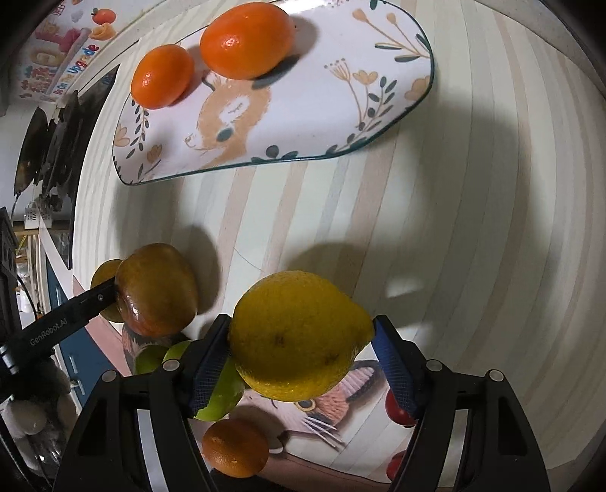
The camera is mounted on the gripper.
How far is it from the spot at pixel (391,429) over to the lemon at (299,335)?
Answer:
126 millimeters
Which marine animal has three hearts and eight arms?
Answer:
The octopus has three hearts and eight arms.
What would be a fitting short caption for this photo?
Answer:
Robot gripper holding a lemon
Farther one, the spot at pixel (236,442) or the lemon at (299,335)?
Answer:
the spot at pixel (236,442)
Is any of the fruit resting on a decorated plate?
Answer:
Yes, two orange fruits are.
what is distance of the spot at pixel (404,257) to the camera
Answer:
119 millimeters
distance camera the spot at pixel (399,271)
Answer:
121 millimeters
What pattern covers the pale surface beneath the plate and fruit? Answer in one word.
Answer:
Stripes
